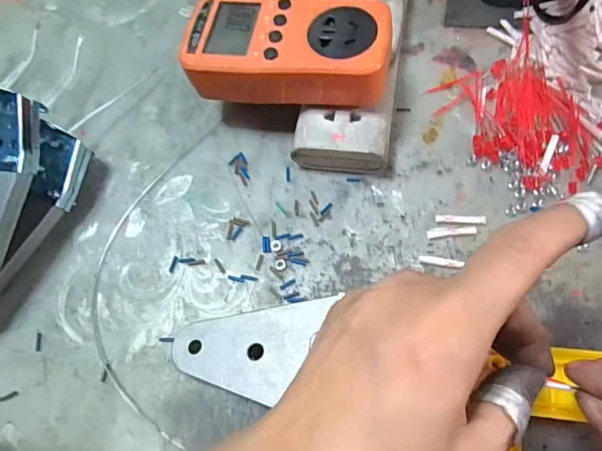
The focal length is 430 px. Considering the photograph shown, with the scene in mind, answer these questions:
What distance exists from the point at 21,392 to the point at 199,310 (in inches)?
4.31

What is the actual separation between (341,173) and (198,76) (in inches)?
4.31

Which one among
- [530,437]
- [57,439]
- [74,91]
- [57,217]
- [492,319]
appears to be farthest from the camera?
[74,91]

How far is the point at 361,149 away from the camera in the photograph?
26.7 cm

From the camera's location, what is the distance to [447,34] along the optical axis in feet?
1.097

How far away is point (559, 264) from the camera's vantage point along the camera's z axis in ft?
0.822

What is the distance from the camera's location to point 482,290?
11.7 centimetres

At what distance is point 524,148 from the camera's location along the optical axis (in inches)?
10.80

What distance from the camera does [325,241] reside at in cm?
27.6

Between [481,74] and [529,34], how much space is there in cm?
5.3

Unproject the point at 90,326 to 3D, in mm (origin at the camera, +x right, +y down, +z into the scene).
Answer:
(-127, 62, 275)

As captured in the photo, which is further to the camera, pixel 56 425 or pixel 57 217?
pixel 57 217

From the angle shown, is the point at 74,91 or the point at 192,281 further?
the point at 74,91

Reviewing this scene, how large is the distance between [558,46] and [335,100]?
0.598ft

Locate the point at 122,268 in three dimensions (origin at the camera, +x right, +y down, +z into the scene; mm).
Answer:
(-112, 28, 287)

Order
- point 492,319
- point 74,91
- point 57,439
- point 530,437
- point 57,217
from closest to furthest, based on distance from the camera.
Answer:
point 492,319 → point 530,437 → point 57,439 → point 57,217 → point 74,91

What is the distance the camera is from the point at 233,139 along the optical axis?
31.8 centimetres

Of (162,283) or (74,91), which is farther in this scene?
(74,91)

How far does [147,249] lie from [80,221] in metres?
0.051

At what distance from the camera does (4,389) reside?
26.6cm

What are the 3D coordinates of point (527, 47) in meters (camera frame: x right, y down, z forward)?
(0.172, -0.134, 0.312)

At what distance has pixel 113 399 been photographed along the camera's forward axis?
0.833 feet

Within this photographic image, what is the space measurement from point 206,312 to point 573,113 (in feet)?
0.929
